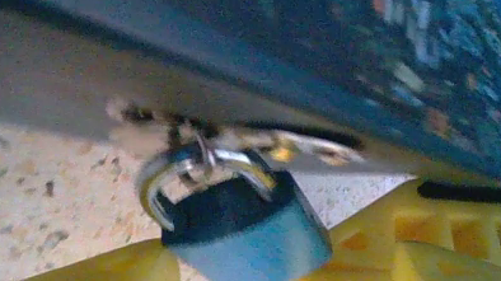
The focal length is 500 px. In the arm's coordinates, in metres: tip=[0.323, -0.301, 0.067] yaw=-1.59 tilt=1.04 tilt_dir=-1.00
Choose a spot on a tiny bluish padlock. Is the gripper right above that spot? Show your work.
Tiny bluish padlock: pixel (238, 226)
Spot straight below the gripper: (111, 223)
Error right in the image ≈ -0.016 m (measured parallel to the ground, though from here the point appears right of the landing spot)
Error up in the image ≈ 0.012 m
Image right, in the arm's axes = (cos(yaw), sin(yaw)) = (cos(-1.59), sin(-1.59)) = (-0.019, -1.000)
Image up, in the arm's axes = (-sin(yaw), cos(yaw)) = (1.000, -0.019)
Move = error right · image right + error up · image up = -0.016 · (-0.019, -1.000) + 0.012 · (1.000, -0.019) = (0.012, 0.016) m
New position = tip + move = (0.323, -0.301) + (0.012, 0.016) = (0.335, -0.285) m
Length of the move = √(0.012² + 0.016²) = 0.02000 m
Lined up (within 0.02 m)? 0.02000 ≥ 0.02, so no
